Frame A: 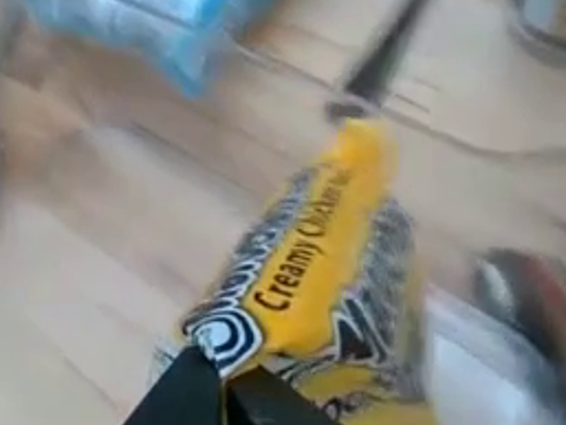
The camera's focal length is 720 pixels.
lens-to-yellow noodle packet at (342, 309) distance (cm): 12.2
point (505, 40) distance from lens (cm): 30.6
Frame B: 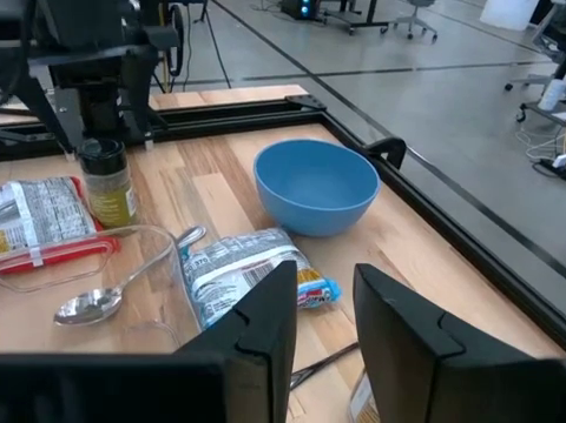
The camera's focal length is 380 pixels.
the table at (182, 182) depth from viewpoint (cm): 53.1
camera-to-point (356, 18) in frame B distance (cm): 509.1
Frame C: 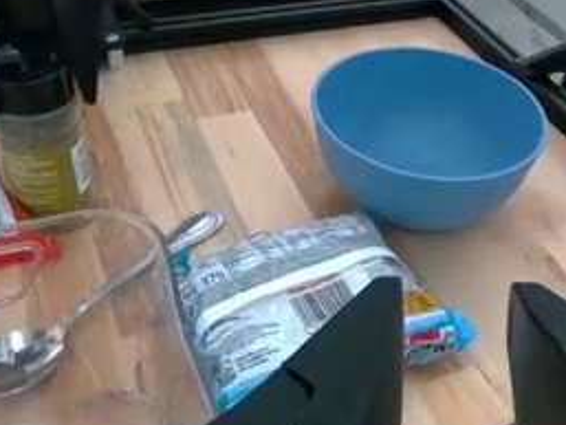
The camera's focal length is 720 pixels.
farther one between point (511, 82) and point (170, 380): point (511, 82)
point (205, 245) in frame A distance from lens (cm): 28.8
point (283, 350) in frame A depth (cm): 10.6
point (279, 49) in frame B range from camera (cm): 396.9
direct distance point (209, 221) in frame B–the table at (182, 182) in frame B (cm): 8.9
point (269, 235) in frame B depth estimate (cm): 40.7
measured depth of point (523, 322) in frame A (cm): 24.9
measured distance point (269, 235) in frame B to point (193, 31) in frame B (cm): 430.3
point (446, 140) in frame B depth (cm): 279.7
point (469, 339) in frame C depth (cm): 37.7
